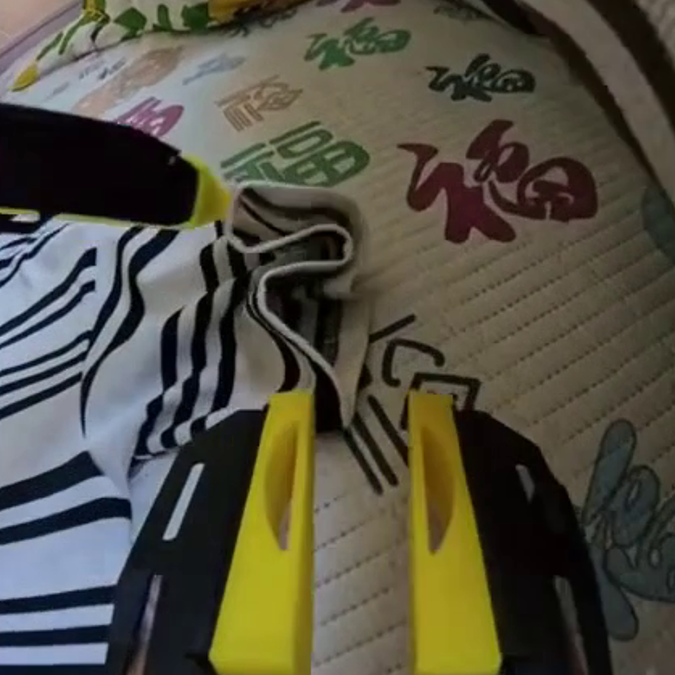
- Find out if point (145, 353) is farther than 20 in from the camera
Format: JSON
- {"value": false}
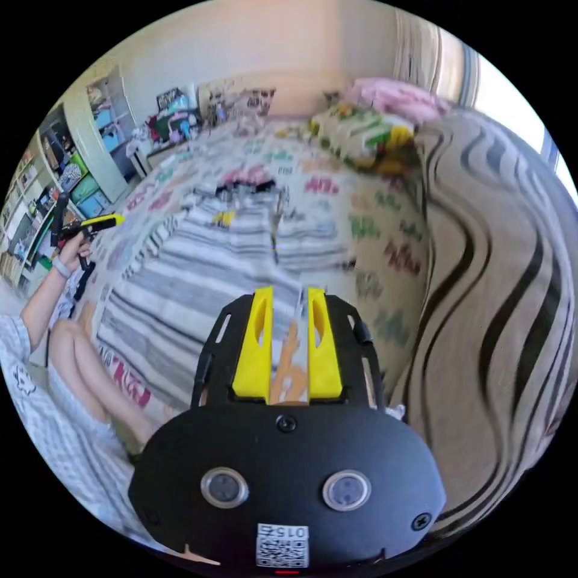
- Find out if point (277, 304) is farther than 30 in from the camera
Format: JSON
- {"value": false}
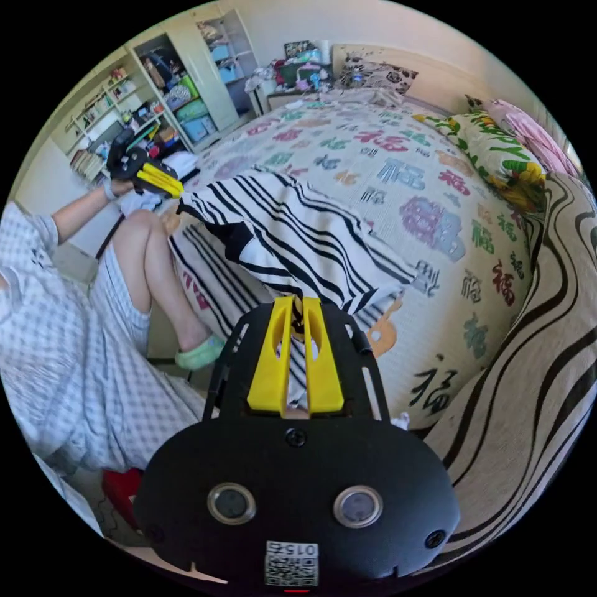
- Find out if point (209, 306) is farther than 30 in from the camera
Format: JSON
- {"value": false}
